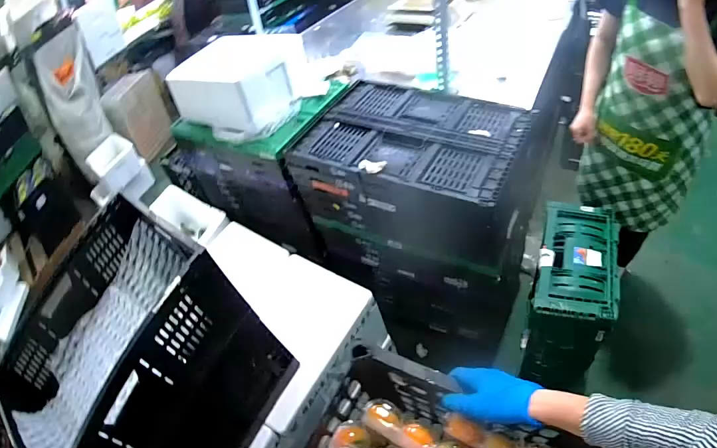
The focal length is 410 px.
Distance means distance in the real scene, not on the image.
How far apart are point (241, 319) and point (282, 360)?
0.648 feet

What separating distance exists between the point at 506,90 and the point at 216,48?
1065 millimetres

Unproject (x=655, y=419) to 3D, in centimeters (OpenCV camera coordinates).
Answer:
(26.5, 20.0, 28.1)

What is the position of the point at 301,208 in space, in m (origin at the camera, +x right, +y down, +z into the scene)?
(-0.196, -0.051, 1.369)

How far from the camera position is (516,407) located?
1.206ft

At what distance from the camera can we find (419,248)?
1.140 m

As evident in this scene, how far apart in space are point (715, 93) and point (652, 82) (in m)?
0.194

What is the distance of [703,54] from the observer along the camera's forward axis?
1.830 ft

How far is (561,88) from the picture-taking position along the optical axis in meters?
2.092

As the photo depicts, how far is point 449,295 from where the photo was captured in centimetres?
132.0

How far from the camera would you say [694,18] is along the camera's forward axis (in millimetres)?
536

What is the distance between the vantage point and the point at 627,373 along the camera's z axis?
1.433 metres

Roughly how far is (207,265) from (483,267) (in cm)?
70.4

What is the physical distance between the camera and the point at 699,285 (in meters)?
1.661

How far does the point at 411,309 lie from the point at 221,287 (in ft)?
2.965

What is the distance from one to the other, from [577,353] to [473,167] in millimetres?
723

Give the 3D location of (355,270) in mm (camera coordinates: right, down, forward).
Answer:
(-13, 170, 1519)

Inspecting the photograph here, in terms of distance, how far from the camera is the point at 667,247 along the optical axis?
185.3cm
